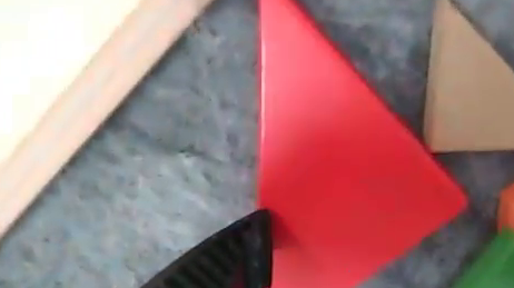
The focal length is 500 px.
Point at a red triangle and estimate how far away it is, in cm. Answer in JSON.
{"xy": [329, 214], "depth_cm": 12.1}
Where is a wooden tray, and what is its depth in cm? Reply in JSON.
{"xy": [108, 91], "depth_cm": 11.3}
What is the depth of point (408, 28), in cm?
11.3
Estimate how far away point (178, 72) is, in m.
0.117
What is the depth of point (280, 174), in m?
0.117
